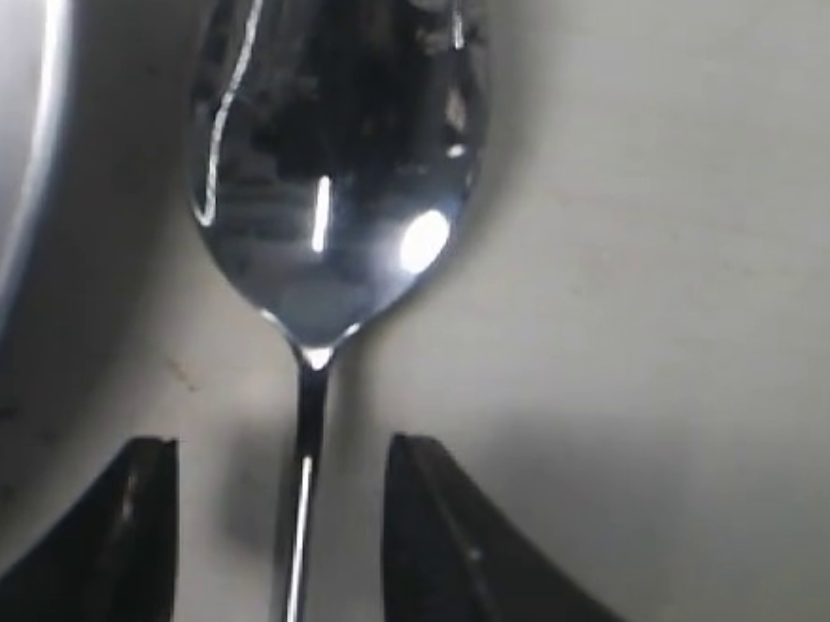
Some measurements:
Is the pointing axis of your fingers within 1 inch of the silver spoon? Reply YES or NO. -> NO
